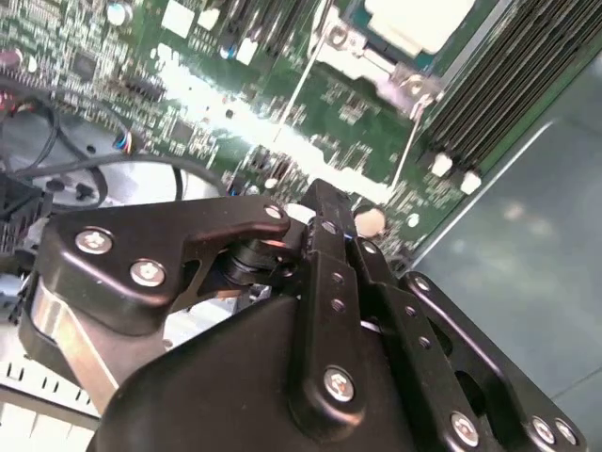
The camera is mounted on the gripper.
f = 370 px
sensor-to-cpu at (419,19) distance: 171 millimeters
sensor-to-point at (331,37) distance: 178 millimeters
the point at (158,273) depth estimate: 70 millimeters
sensor-to-point at (342,212) distance: 145 millimeters
the point at (496,102) depth value: 194 millimeters
